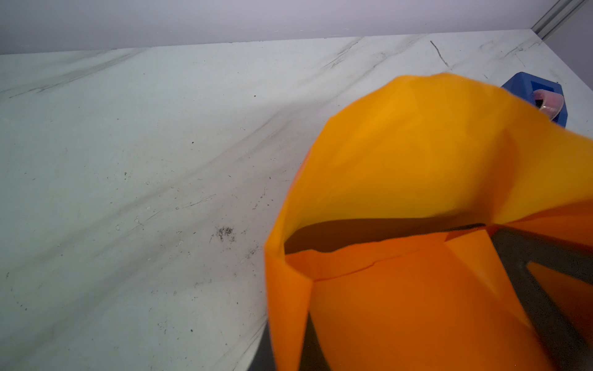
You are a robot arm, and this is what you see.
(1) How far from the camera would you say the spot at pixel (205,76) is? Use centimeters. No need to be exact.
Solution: The depth is 32 centimeters.
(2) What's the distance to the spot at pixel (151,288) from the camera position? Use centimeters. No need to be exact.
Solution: The depth is 20 centimeters.
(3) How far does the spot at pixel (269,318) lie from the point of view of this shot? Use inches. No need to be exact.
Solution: Around 3 inches.
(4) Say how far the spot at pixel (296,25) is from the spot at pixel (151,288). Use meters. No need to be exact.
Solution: Best guess: 0.43 meters.
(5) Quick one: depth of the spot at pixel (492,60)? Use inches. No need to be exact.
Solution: Its depth is about 16 inches.
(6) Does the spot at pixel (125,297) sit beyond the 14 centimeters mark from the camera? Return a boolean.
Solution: true
